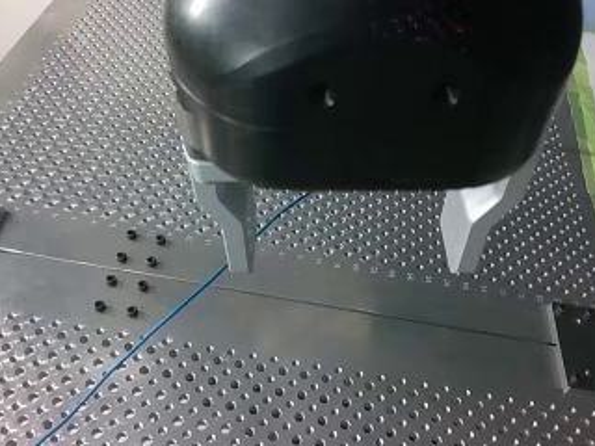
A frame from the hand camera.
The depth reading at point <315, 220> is 63.8 centimeters.
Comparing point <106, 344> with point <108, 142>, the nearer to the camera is point <106, 344>.
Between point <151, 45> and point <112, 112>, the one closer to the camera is point <112, 112>.
